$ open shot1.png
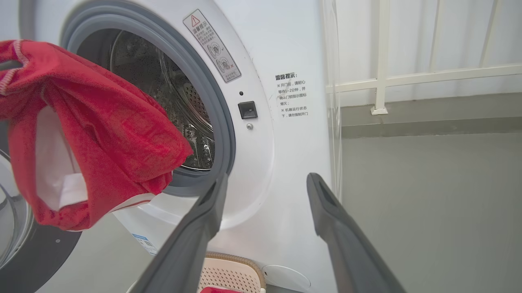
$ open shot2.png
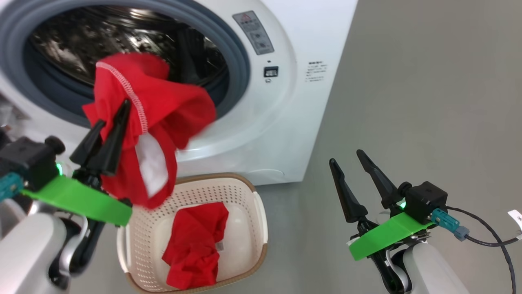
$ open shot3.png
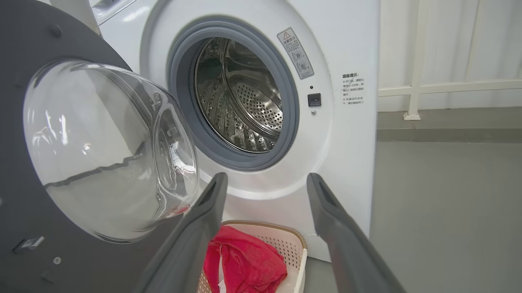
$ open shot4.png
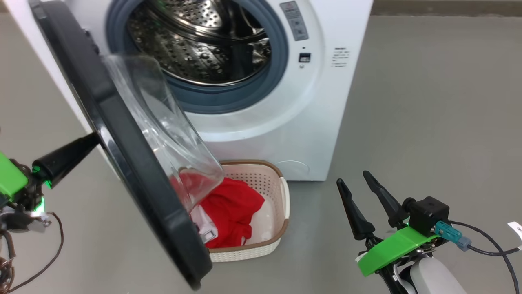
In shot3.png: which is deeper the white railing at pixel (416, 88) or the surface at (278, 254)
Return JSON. {"value": "white railing at pixel (416, 88)"}
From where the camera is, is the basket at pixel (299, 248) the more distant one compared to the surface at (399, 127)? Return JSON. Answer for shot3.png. {"value": false}
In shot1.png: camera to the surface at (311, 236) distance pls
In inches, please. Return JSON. {"value_in": 11.6}
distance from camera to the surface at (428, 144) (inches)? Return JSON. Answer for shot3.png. {"value_in": 34.2}
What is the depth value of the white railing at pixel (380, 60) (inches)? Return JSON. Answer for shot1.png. {"value_in": 30.1}
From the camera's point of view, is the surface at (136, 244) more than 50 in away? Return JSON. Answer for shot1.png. {"value": false}
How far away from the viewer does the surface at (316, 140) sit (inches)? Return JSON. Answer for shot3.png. {"value_in": 14.3}
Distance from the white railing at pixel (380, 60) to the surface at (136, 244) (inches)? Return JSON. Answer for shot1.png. {"value_in": 44.3}
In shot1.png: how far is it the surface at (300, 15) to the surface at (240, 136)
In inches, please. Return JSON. {"value_in": 6.0}
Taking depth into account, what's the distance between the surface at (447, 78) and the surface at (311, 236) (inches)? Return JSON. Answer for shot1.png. {"value_in": 35.1}
